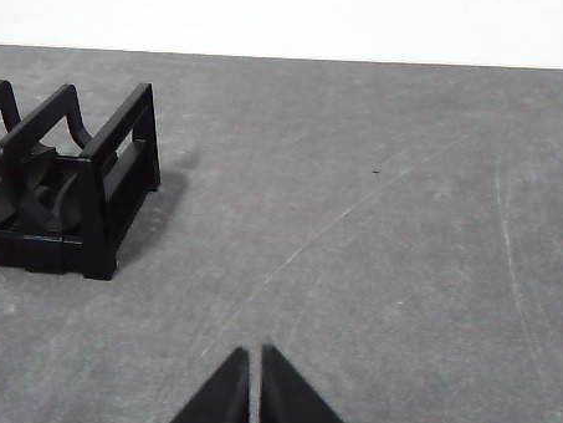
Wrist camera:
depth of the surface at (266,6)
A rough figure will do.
0.67 meters from the camera.

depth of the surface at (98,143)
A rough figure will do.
0.30 meters from the camera.

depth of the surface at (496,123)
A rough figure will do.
0.54 meters from the camera.

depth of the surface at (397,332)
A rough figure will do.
0.30 meters from the camera.

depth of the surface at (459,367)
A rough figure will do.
0.28 meters from the camera.

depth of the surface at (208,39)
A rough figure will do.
0.69 meters from the camera.

